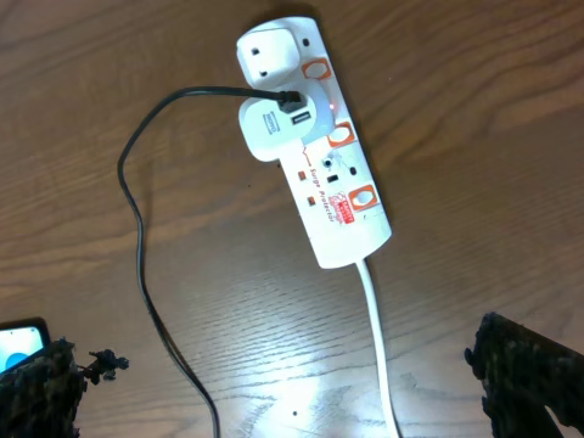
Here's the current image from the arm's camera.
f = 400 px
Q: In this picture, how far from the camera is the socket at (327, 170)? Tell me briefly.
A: Roughly 32 cm.
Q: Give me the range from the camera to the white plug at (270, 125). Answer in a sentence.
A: It's about 29 cm away.
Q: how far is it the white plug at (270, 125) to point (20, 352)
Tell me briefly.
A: Somewhere around 37 cm.
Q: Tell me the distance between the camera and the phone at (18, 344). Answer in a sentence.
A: That's 40 cm.
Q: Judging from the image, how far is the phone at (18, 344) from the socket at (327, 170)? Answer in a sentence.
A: I'd say 38 cm.
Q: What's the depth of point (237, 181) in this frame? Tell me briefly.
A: Estimated at 36 cm.
